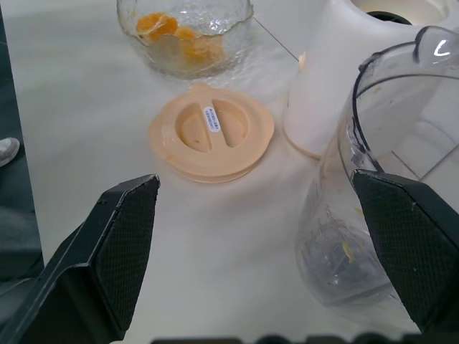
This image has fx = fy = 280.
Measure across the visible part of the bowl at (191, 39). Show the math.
Physical span: about 14.8 cm
Opposite edges: (129, 39), (244, 39)
Span in the image = 244 - 129 = 115 px
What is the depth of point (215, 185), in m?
0.30
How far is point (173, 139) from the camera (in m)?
0.30
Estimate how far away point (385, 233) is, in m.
0.08
